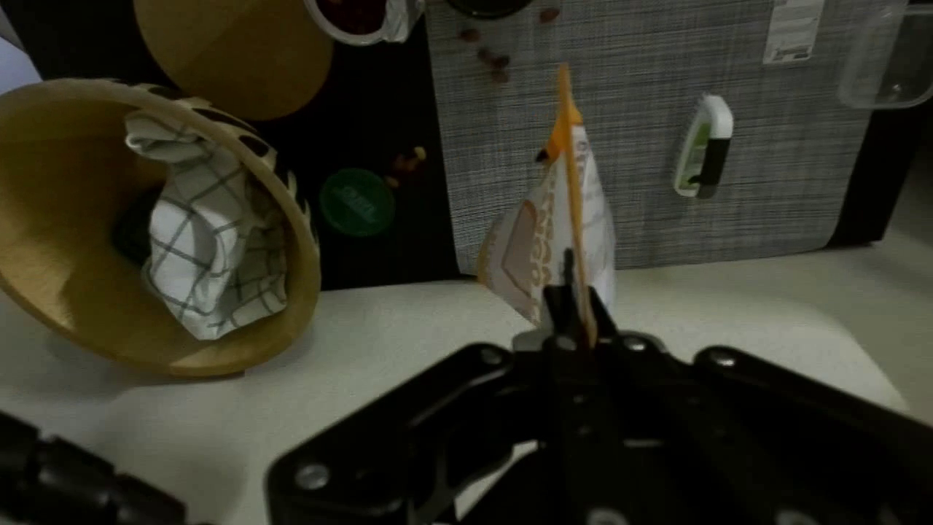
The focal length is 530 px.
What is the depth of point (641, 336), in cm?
13.0
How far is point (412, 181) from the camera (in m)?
0.60
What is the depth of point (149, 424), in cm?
54.9
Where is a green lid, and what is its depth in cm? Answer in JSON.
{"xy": [357, 203], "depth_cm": 61.6}
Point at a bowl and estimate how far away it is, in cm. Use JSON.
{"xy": [66, 240], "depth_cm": 53.6}
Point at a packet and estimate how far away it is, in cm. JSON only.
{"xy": [536, 243], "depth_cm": 18.1}
